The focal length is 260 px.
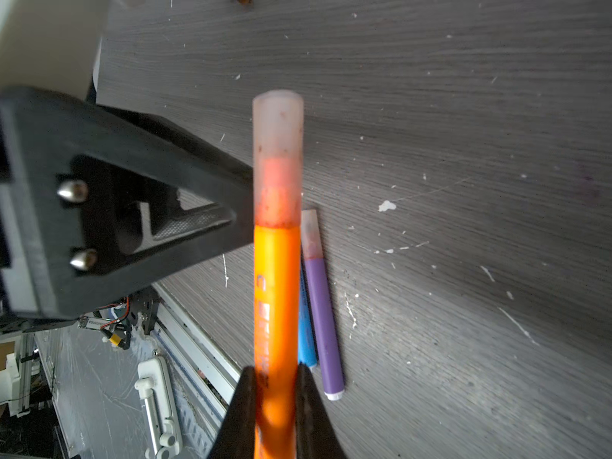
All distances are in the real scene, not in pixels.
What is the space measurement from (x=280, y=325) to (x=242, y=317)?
0.194m

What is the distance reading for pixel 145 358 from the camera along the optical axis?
35.1cm

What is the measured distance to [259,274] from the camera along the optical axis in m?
0.078

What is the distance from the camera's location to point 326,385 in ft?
0.622

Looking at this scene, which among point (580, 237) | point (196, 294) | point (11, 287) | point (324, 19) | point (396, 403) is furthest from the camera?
point (196, 294)

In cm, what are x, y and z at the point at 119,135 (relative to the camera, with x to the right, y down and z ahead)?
(-5.7, -2.7, 7.3)

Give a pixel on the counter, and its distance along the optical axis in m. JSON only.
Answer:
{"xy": [481, 119], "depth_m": 0.156}

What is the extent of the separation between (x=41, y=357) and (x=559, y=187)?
1193 mm

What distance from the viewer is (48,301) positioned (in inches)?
2.93

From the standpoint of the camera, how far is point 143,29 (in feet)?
1.178

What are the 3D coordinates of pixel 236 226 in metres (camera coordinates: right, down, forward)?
(-0.027, -0.001, 0.097)

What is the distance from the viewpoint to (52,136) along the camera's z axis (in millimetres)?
65

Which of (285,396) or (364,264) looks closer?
(285,396)

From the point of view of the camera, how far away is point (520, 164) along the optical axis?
0.148 meters

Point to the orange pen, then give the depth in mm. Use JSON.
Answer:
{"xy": [277, 286], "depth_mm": 77}

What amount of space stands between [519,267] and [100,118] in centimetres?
19.6

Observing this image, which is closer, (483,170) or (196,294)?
(483,170)

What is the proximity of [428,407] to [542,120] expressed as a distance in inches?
6.39

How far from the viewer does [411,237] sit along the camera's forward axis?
174mm
